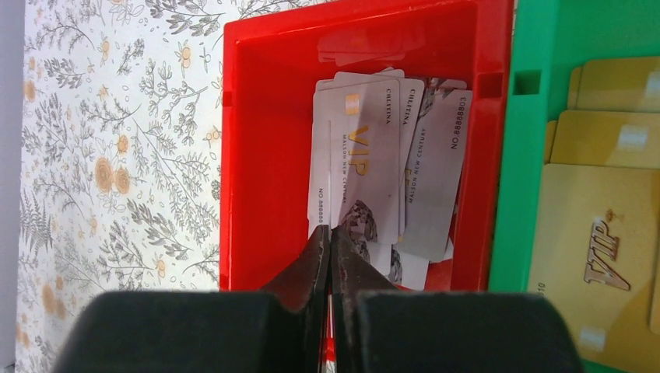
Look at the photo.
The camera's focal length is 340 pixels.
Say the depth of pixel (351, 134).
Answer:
18.8 cm
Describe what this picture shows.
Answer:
A dark gripper reaches over a red bin holding silver cards, next to a green bin holding gold cards, on a white surface with a floral pattern.
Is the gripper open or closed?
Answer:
Closed, or nearly so
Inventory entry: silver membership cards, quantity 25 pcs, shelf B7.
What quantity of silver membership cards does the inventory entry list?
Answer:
The entry lists 25 pcs.
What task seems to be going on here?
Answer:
Sorting cards into bins
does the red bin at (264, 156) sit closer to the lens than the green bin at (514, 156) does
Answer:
No
